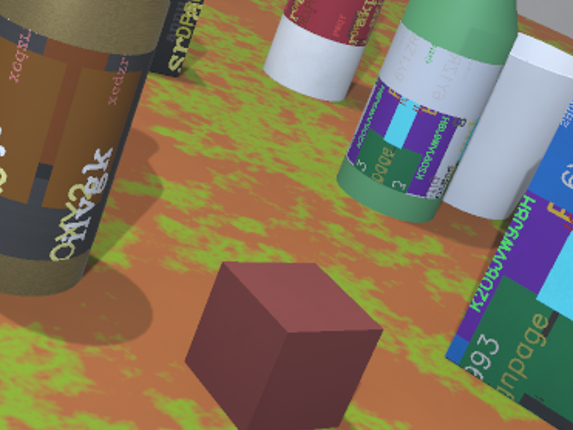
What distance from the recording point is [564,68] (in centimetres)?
67.0

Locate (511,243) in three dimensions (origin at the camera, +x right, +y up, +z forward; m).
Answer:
(0.089, -0.011, 0.448)

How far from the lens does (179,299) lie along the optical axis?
1.424 ft

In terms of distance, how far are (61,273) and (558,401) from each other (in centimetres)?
20.2

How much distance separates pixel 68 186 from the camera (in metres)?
0.381

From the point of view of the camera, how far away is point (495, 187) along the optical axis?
2.105 ft

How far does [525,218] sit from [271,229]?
0.131m

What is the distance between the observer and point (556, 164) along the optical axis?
1.424 feet

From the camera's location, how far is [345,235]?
552mm

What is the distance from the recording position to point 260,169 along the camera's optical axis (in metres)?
0.593

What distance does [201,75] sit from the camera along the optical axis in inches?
27.74

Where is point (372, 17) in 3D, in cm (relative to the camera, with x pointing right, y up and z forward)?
(5.6, 12.9, 74.0)

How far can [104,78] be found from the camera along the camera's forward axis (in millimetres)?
366

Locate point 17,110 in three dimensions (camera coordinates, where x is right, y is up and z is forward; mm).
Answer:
(-88, 34, 364)
